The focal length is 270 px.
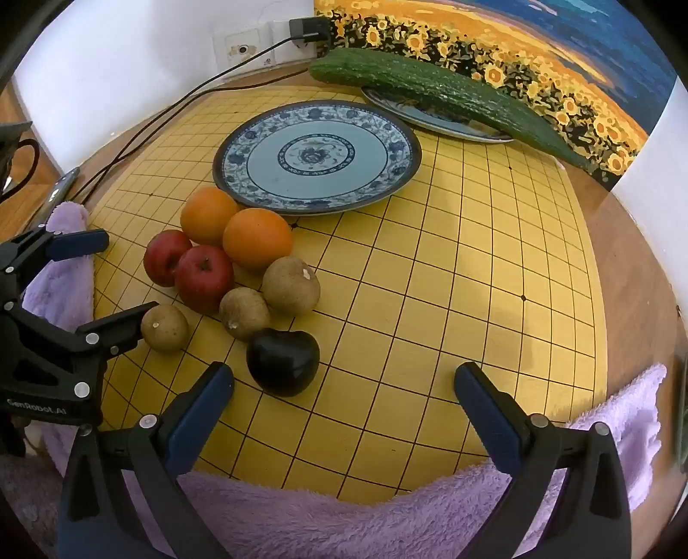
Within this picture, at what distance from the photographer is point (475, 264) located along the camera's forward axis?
5.48 inches

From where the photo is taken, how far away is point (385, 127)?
0.606 ft

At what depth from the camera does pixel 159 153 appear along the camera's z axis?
0.20 metres

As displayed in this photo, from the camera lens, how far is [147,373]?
108mm

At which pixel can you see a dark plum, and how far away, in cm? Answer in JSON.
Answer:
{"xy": [282, 362], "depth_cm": 9.3}

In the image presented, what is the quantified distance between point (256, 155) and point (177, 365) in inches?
6.11

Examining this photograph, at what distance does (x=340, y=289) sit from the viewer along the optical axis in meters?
0.13

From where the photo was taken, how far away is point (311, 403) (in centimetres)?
10.7

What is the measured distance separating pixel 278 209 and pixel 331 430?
11.1cm

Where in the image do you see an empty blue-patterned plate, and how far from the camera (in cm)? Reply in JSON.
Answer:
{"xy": [316, 156], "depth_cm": 17.3}

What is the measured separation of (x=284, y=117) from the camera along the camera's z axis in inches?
7.65

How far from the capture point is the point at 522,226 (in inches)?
6.08

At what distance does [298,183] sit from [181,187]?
101mm

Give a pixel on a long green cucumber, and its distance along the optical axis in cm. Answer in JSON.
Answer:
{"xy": [434, 92], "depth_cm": 16.8}

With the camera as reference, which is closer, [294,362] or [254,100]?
[294,362]

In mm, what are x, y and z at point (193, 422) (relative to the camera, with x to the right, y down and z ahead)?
(-48, 43, 67)

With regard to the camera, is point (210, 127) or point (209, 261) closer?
point (209, 261)

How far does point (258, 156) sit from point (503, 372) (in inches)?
8.38

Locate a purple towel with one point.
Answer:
(387, 520)

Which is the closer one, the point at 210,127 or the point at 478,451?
the point at 478,451

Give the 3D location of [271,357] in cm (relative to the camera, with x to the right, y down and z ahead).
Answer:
(-2.7, 2.6, 9.4)
